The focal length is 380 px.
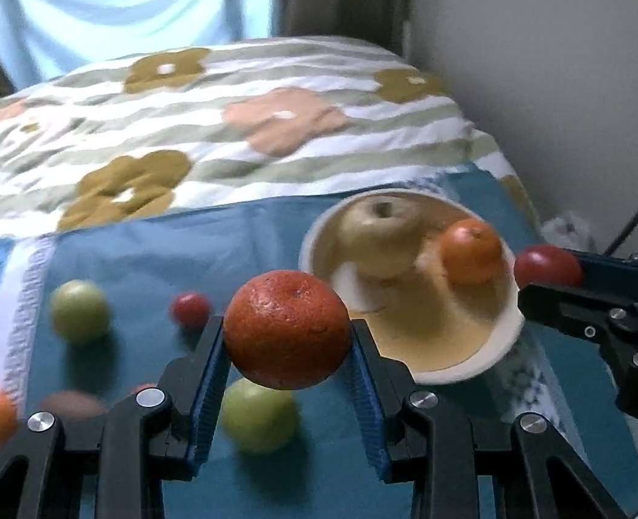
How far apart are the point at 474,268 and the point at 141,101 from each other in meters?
0.931

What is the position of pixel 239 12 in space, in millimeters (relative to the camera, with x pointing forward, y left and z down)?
(1260, 306, -1001)

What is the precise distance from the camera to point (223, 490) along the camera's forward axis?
0.716 ft

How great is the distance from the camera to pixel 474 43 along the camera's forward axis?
0.958m

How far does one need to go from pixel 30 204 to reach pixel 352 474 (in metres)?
0.810

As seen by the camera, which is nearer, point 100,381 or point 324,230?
point 100,381

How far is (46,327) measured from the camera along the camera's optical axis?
276mm

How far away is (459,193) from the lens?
1.364ft

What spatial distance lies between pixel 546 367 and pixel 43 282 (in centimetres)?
49.3

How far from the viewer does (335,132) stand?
0.814m

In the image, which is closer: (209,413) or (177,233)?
(209,413)

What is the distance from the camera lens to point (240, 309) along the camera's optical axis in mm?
102

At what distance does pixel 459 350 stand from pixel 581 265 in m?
0.163

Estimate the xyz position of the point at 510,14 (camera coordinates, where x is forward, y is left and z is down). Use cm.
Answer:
(77.1, -55.0, -65.4)

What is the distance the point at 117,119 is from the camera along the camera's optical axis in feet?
2.684

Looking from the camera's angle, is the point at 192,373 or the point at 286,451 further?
the point at 286,451

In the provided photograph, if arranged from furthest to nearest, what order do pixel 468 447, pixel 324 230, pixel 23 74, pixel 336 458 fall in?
pixel 23 74 → pixel 324 230 → pixel 336 458 → pixel 468 447

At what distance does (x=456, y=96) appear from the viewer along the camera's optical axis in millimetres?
1134

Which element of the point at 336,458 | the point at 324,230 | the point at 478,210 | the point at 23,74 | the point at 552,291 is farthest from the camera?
the point at 23,74

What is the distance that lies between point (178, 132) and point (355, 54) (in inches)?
26.18

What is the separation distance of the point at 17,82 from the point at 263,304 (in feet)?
5.852

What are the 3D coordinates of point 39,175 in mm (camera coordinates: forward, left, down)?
(678, 646, -185)

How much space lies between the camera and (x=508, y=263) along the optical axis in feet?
1.053
